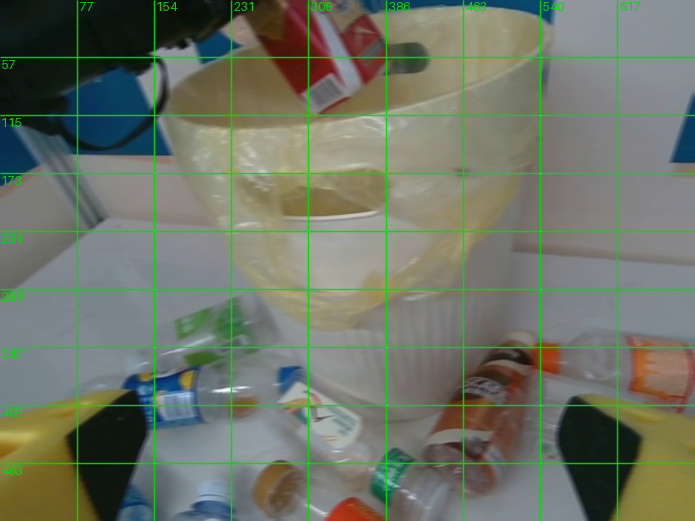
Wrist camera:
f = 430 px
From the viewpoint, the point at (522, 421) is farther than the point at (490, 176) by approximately 9.6 centimeters.
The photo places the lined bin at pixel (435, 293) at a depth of 24.3 centimeters.
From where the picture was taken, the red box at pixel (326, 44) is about 28.0 centimeters away.
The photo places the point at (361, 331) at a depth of 30.7 centimeters.
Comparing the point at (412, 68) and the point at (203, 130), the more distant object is the point at (412, 68).
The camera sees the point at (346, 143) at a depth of 20.4 centimeters.
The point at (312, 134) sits 20.3 centimeters from the camera.
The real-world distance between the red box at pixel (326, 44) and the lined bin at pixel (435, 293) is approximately 17.8 centimeters.
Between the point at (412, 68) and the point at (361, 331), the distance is 26.5 centimeters.
